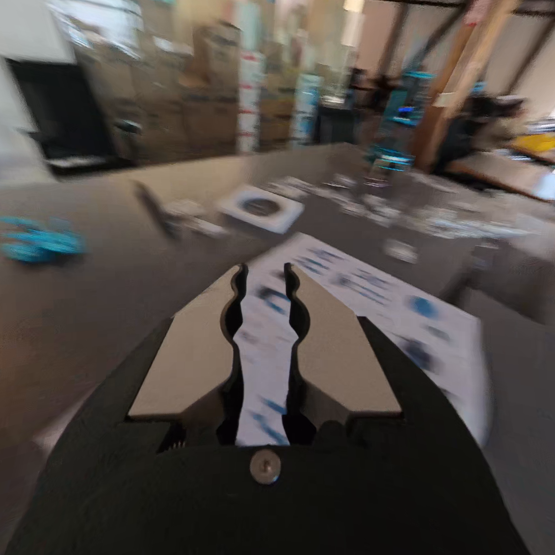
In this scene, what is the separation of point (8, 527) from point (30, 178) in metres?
2.619

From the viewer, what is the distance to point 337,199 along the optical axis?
1.960 feet

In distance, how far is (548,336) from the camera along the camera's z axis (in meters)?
0.371

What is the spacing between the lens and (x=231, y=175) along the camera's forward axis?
599 millimetres

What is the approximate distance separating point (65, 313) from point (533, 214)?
1075mm

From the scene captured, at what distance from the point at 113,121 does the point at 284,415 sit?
279.3 cm

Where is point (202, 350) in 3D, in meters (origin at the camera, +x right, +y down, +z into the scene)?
(-0.024, 0.023, 0.079)

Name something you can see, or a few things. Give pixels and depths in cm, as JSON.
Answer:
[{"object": "open white instruction sheet", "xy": [377, 300], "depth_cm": 35.6}]

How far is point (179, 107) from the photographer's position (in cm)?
250.1

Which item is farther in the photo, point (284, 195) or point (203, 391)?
point (284, 195)

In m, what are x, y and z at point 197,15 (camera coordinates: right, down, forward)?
(-0.678, -2.186, 2.225)

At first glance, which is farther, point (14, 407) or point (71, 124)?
point (71, 124)

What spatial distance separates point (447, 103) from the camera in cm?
313.1

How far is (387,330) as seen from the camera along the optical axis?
306mm

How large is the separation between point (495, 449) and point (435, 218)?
0.462 m

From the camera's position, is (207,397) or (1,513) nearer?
(207,397)

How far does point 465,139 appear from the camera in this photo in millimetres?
3842

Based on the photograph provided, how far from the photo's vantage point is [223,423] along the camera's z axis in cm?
21.2
